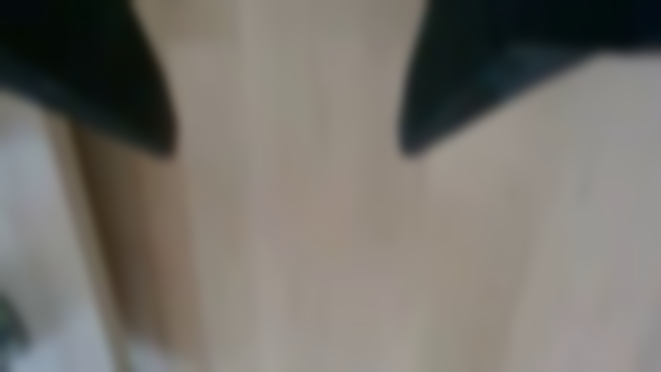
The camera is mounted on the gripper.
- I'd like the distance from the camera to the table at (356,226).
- Approximately 19.7 cm
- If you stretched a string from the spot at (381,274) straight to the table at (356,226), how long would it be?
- Approximately 2.8 cm
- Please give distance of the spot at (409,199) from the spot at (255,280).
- Approximately 11.4 cm
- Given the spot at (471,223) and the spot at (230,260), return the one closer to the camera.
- The spot at (471,223)
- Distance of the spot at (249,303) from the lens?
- Approximately 25.5 cm
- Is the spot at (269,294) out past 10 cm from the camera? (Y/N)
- Y
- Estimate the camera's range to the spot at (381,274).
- Approximately 20.1 cm
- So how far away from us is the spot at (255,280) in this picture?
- Approximately 24.4 cm
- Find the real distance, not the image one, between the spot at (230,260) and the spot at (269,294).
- Approximately 3.2 cm
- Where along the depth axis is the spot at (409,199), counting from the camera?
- Approximately 17.9 cm
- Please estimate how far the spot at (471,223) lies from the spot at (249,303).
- Approximately 15.0 cm
